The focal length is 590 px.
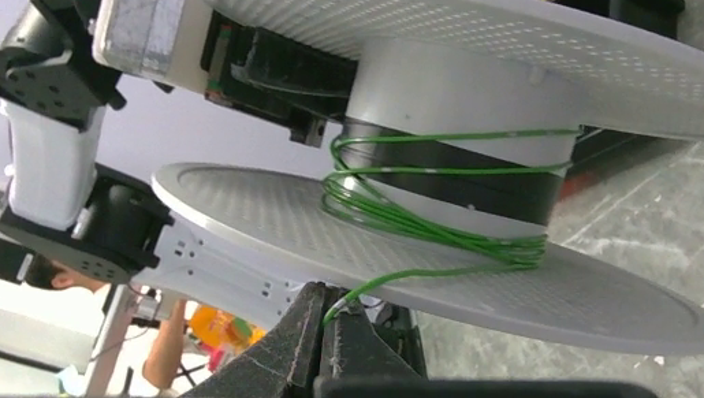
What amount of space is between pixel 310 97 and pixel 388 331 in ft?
1.715

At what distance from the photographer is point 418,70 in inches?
7.19

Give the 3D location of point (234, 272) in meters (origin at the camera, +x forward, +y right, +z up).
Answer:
(0.629, -0.125, -0.079)

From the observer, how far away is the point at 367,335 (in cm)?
10.3

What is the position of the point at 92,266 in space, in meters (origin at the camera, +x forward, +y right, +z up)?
(0.557, -0.245, -0.063)

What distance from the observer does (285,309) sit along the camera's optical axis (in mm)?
661

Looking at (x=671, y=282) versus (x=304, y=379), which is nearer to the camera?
(x=304, y=379)

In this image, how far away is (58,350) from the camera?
342.0cm

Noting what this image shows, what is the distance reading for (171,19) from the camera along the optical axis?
0.210 m

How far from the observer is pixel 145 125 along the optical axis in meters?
0.892

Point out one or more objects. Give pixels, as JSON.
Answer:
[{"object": "green cable", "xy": [418, 224]}]

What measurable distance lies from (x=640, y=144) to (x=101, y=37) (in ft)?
1.436

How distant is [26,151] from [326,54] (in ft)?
0.953

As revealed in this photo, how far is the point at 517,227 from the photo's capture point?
0.619ft

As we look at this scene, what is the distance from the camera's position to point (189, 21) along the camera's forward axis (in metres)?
0.217

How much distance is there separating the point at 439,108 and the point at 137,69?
11.0 centimetres

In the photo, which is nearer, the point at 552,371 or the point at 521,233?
the point at 521,233

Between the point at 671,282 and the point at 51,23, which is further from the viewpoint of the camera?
the point at 671,282
